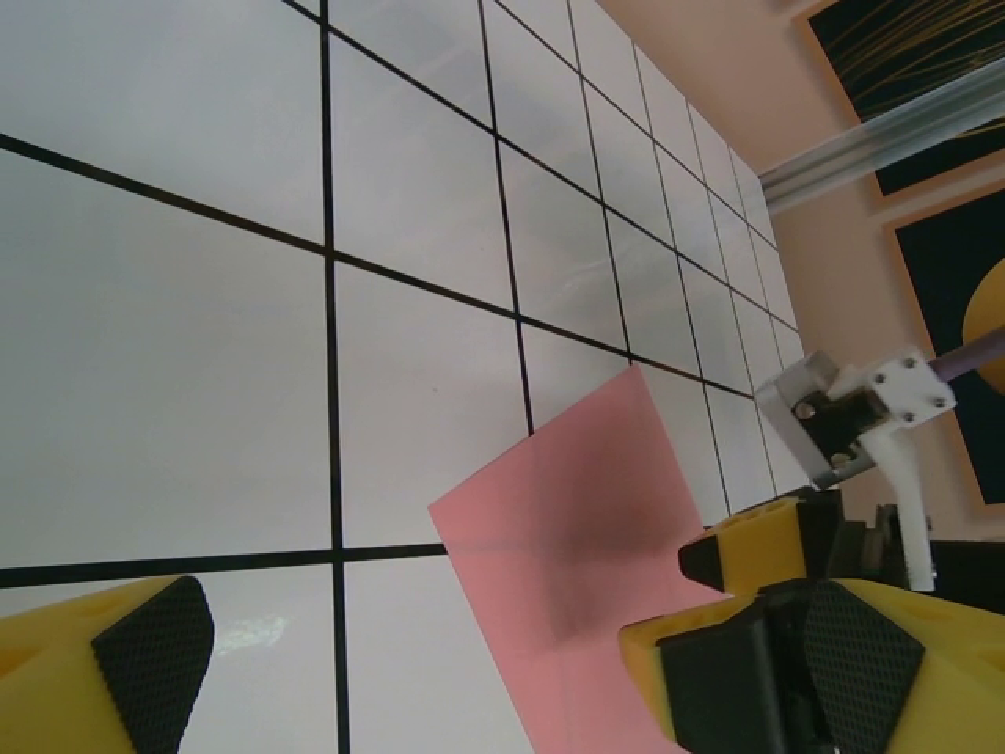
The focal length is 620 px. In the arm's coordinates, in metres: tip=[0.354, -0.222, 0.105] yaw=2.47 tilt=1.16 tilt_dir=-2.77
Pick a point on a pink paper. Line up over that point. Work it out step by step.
Pink paper: at (562, 534)
Going straight down, the gripper lands at: (208, 633)
Offset right in the picture ≈ 0.144 m
Offset up in the picture ≈ 0.048 m
Picture right, in the arm's axes = (cos(yaw), sin(yaw)) = (cos(2.47), sin(2.47)) = (-0.783, 0.622)
Picture up, in the arm's axes = (-sin(yaw), cos(yaw)) = (-0.622, -0.783)
Move = offset right * picture right + offset up * picture up = 0.144 * (-0.783, 0.622) + 0.048 * (-0.622, -0.783) = (-0.143, 0.052) m
Goal = tip + move = (0.354, -0.222) + (-0.143, 0.052) = (0.211, -0.170) m
Length of the move = sqrt((-0.143)^2 + 0.052^2) = 0.152 m
Lined up before the move (within 0.02 m)? 0.152 >= 0.02, so no
